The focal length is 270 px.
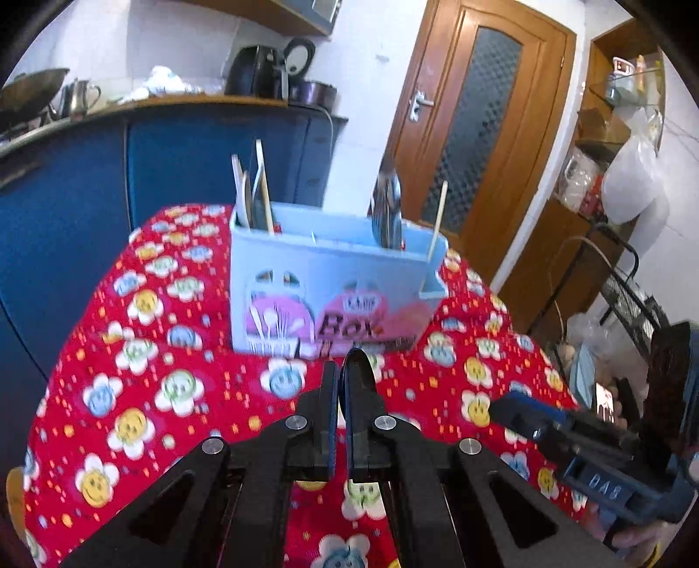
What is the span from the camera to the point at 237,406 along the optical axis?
178 mm

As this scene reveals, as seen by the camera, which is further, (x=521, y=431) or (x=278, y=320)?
(x=278, y=320)

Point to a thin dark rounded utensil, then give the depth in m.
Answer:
(360, 365), 0.123 m

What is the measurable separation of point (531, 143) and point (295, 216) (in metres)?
1.496

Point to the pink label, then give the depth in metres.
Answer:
(352, 306), 0.206 metres

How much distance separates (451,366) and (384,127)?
4.666 feet

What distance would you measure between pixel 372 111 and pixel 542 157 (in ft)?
3.179

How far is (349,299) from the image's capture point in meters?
0.202

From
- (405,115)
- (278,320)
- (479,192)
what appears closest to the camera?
(278,320)

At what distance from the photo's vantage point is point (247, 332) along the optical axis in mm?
205

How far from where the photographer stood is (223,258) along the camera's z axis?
315mm

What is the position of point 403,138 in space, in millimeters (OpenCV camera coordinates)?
(321, -857, 1233)

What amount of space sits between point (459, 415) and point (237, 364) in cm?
19.7

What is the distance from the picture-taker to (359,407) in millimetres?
92

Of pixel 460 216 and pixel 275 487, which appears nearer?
pixel 275 487

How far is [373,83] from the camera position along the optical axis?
3.686 feet

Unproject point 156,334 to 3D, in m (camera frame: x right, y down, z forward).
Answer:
(-0.179, 0.034, 0.212)

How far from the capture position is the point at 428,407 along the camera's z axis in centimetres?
21.2

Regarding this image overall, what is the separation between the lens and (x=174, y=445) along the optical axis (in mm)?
138
